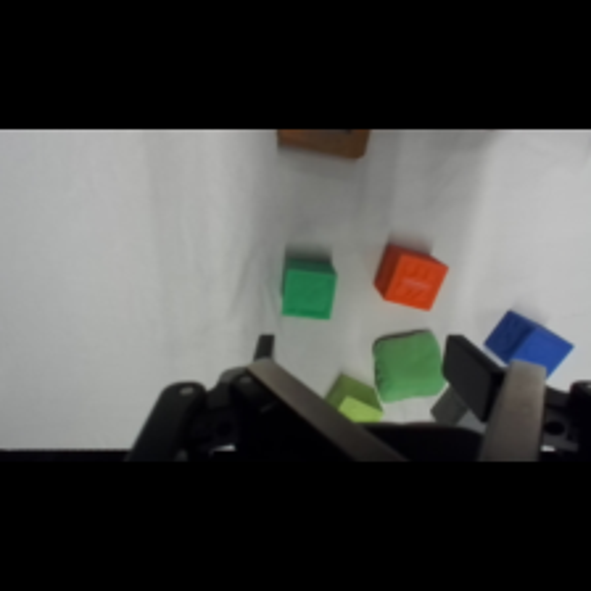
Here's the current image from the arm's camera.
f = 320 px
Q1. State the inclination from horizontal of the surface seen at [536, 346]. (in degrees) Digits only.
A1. 5

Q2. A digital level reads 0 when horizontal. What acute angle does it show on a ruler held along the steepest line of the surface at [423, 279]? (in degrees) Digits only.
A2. 1

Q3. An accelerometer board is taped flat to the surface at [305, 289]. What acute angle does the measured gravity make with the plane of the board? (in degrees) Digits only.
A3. 89

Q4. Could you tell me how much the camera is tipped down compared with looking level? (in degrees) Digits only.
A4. 71

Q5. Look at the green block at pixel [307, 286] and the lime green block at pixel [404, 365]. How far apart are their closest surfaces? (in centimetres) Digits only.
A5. 9.1

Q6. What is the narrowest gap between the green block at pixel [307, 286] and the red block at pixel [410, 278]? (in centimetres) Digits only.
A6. 5.2

